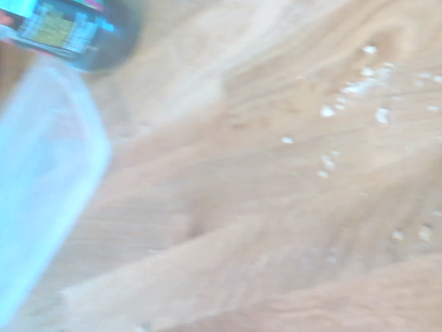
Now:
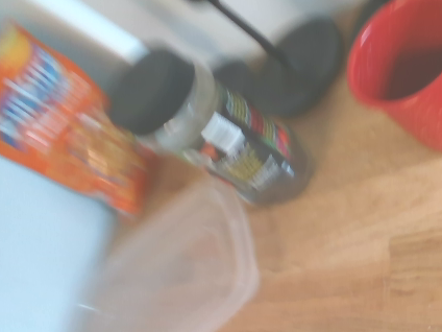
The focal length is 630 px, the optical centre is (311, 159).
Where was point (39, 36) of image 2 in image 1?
out of view
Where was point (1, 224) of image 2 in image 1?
out of view
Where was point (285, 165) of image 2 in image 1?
[99, 20]
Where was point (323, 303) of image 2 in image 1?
[174, 155]
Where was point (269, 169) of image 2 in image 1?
[83, 28]
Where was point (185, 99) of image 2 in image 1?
out of view
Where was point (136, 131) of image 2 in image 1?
out of view
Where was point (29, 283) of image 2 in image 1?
out of view
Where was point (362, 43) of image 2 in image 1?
out of view
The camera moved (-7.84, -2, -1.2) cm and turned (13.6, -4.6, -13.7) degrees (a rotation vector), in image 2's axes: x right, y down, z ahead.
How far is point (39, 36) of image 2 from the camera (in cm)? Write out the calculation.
Match in image 1: out of view, so can't triangulate
Depth ≈ 69.2 cm
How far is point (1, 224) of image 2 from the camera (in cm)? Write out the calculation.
Match in image 1: out of view, so can't triangulate
Depth ≈ 61.3 cm
